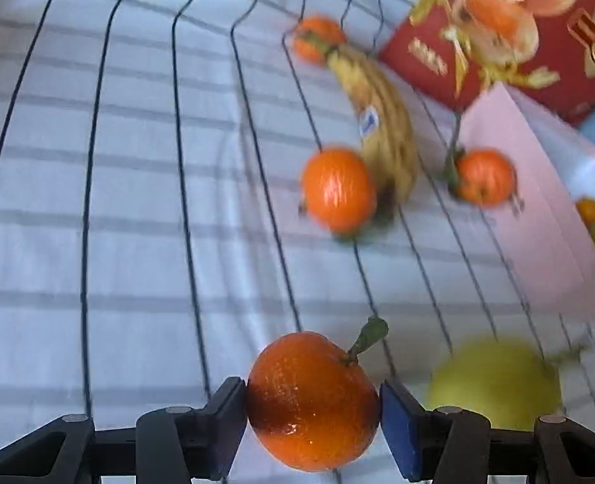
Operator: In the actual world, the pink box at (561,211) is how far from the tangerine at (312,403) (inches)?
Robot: 10.3in
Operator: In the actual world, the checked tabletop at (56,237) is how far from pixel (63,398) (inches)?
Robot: 2.7in
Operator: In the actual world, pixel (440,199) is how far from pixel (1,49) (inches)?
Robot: 12.3in
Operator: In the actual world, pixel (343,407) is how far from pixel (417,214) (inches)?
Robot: 8.1in
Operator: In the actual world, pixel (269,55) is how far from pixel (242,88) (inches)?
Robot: 2.4in
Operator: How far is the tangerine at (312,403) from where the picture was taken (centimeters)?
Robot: 12.4cm
